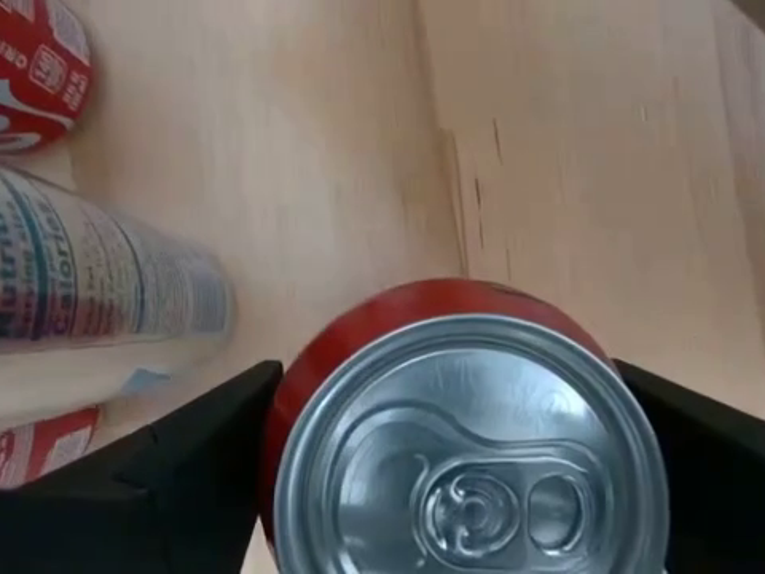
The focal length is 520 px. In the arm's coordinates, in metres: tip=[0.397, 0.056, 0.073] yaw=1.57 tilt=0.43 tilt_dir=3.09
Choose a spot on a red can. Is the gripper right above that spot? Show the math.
Red can: pixel (3, 461)
Where the gripper would land: (450, 378)
Offset right in the image ≈ -0.117 m
Offset up in the image ≈ -0.027 m
Image right, in the arm's axes = (cos(yaw), sin(yaw)) = (cos(1.57), sin(1.57)) = (0.001, 1.000)
Image up, in the arm's axes = (-sin(yaw), cos(yaw)) = (-1.000, 0.001)
Move = offset right × image right + offset up × image up = -0.117 × (0.001, 1.000) + (-0.027) × (-1.000, 0.001) = (0.027, -0.117) m
Target = tip + move = (0.397, 0.056) + (0.027, -0.117) = (0.424, -0.061) m
Distance to move = √(0.027² + (-0.117)²) = 0.120 m
Lined up (within 0.02 m)? 0.120 ≥ 0.02, so no
